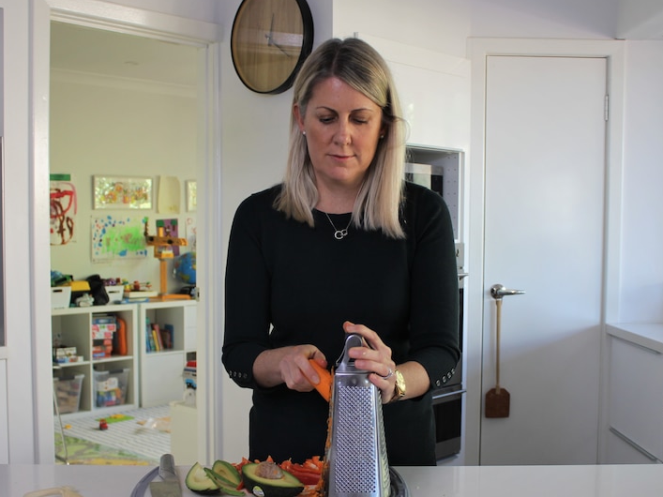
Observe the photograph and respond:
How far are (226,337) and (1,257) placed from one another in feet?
4.47

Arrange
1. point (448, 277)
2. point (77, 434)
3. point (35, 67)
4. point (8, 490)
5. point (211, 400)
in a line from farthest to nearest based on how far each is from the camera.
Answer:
point (77, 434) > point (211, 400) > point (35, 67) > point (448, 277) > point (8, 490)

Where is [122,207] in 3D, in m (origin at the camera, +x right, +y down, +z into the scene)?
(-1.63, -0.32, 5.71)

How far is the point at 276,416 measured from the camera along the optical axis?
1.47 meters

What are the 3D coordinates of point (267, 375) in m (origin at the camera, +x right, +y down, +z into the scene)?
(-0.12, 0.24, 1.35)

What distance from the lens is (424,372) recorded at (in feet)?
4.38

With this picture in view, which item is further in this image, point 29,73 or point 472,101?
point 472,101

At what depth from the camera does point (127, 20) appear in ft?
9.05

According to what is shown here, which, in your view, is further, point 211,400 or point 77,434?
point 77,434

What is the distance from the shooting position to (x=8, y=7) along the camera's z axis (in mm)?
2450

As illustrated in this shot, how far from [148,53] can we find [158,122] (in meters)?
1.11

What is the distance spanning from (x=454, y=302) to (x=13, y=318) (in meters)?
1.69

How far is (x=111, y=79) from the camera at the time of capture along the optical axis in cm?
568

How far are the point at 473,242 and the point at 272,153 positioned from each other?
0.97 meters

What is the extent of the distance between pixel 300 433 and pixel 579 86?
94.4 inches

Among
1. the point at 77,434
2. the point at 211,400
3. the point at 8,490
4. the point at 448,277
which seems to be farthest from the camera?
the point at 77,434

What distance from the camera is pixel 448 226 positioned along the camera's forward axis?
1512mm

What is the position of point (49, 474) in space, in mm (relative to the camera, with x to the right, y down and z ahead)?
(-489, 392, 1265)

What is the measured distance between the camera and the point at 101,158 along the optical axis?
18.5ft

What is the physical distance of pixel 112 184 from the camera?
5.66 metres

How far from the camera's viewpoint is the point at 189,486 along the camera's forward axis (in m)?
1.15

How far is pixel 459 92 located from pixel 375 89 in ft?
5.24
